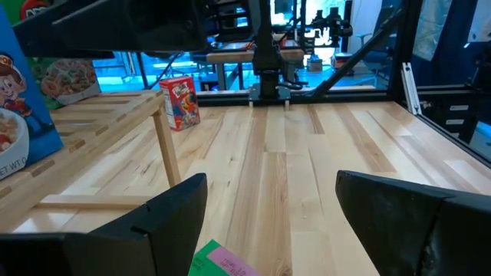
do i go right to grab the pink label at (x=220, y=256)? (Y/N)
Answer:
N.
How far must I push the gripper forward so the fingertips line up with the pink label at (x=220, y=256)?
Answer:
11.9 cm along the approach axis.
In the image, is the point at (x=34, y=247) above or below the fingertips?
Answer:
In the image, the point at (x=34, y=247) is below the fingertips.
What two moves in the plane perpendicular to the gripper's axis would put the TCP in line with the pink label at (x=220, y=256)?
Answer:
It's 4.1 cm left and 16.1 cm down.
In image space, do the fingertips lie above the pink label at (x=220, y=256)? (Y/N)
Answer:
Y.
